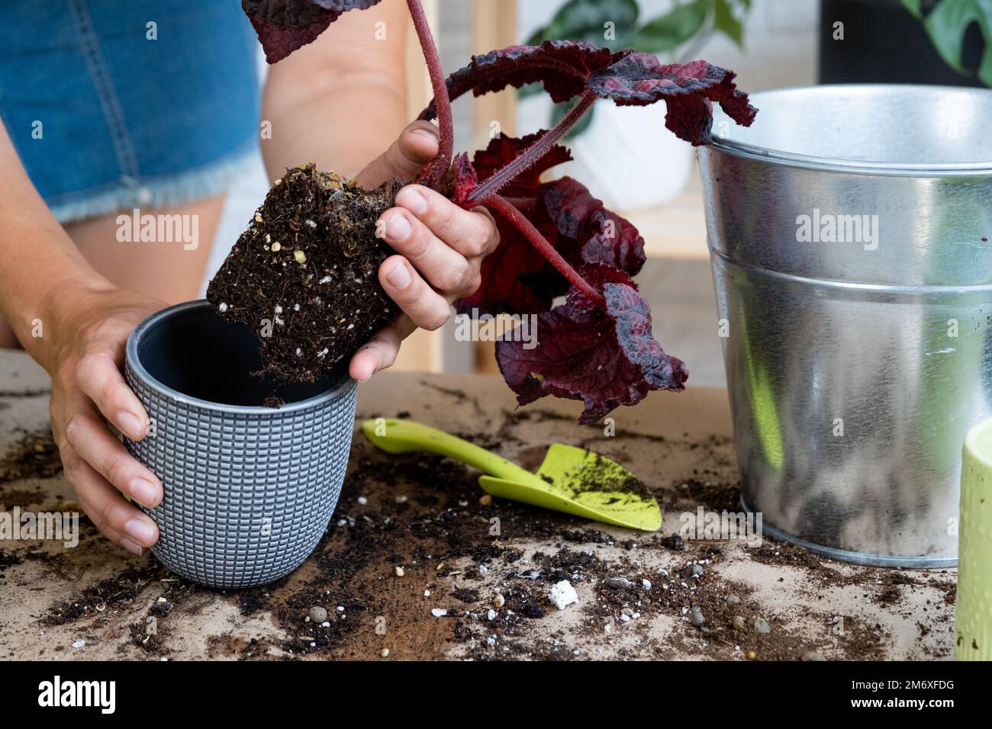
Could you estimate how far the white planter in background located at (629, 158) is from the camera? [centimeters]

148.2 centimeters.

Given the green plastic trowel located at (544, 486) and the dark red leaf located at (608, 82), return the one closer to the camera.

The dark red leaf.

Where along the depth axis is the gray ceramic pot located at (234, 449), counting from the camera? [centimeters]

75.1 centimeters.

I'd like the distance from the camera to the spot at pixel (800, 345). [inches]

32.2 inches.

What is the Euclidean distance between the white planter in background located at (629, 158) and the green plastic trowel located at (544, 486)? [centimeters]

65.4 centimeters.

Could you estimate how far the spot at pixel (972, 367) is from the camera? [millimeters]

802 millimeters.

